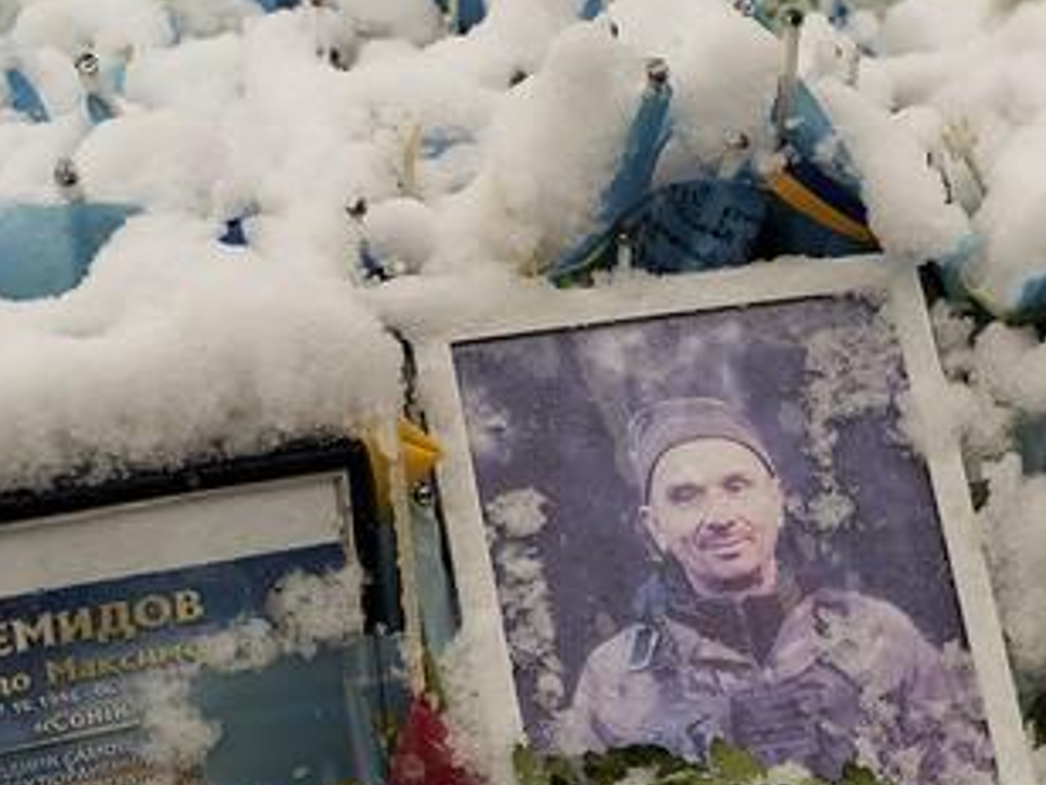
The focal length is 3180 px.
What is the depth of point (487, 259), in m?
1.439
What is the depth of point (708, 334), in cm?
145.6
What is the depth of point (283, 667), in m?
1.357
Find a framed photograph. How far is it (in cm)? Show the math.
Position in the image: (721, 525)
Endpoints: (422, 334), (1020, 735)
Size in pixels = √((1020 − 422)² + (735 − 334)²) = 720 px
Physical size ≈ 32.2 cm
Depth = focal length × physical size / size in pixels = 3180 × 32.2 / 720 = 142.2 cm
